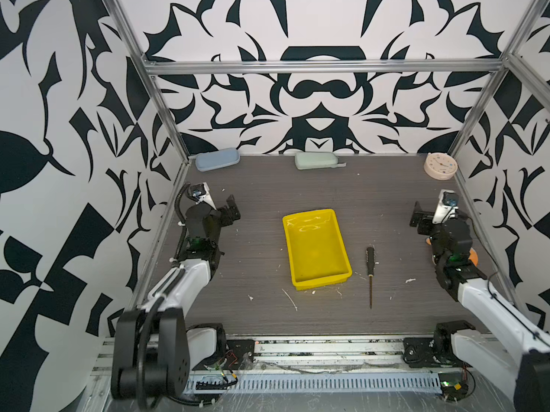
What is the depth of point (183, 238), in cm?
66.4
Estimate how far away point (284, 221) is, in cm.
93.8
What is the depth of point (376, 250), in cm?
95.0
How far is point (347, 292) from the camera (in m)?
0.864
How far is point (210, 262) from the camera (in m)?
0.635
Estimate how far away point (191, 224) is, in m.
0.642
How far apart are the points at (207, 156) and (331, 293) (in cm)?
75.1
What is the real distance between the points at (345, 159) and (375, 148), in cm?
15.3
